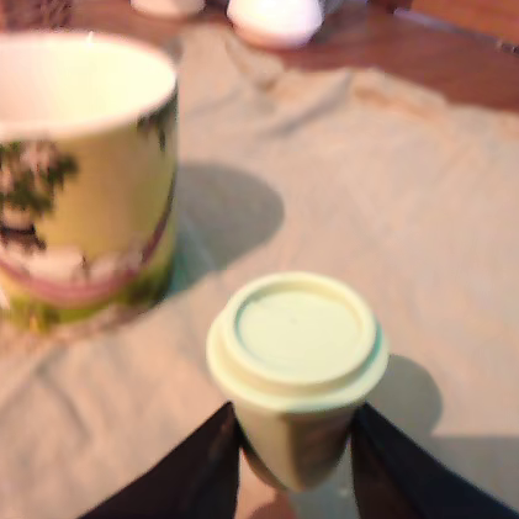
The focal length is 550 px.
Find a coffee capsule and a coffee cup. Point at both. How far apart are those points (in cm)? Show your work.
Coffee capsule: at (297, 365), depth: about 9.8 cm
Coffee cup: at (49, 180), depth: about 15.4 cm
Difference in the image plane: about 7.9 cm
Depth difference = 15.4 - 9.8 = 5.6 cm
Straight-line distance = sqrt(difference in the image plane^2 + depth difference^2) = sqrt(7.9^2 + 5.6^2) = 9.7 cm
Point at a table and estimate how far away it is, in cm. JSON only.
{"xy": [487, 241], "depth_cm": 26.5}
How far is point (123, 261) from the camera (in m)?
0.186
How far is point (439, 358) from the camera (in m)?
0.204
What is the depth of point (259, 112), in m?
0.347
